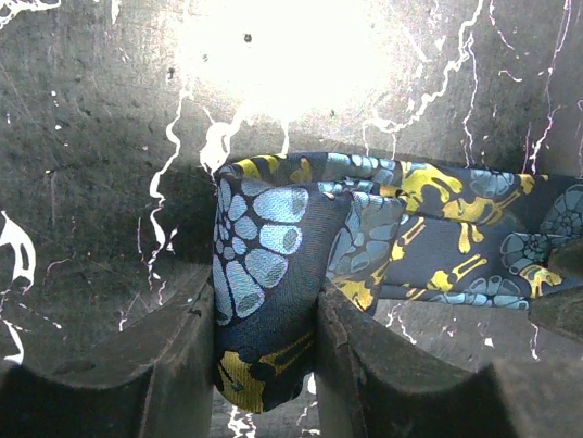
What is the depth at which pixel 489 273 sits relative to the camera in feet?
0.77

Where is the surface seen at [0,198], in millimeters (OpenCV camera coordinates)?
(-111, -8, 174)

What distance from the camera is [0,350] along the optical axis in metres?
0.19

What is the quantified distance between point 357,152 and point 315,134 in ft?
0.07

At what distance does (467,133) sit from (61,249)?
18.7cm

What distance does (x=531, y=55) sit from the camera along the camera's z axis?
0.22m

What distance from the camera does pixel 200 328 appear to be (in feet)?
0.32

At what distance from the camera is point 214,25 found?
182 millimetres

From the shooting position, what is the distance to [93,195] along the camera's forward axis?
183 mm

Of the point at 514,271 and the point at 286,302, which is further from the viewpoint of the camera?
the point at 514,271

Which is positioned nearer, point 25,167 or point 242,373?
point 242,373

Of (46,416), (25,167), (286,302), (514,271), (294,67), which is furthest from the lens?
(514,271)

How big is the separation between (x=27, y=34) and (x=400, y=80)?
0.15 m

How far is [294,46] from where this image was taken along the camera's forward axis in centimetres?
19.2

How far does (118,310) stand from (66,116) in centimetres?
8.2

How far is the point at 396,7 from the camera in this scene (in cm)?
20.0

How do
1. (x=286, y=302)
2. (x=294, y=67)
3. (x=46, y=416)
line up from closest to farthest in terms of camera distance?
(x=46, y=416) → (x=286, y=302) → (x=294, y=67)

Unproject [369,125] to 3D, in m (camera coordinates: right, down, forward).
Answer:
(0.034, -0.041, 0.209)

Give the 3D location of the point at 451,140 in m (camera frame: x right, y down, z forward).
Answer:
(0.074, -0.036, 0.222)

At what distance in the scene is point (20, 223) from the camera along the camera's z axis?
0.18 m

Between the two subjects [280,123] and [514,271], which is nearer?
[280,123]

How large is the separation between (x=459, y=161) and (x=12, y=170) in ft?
0.63
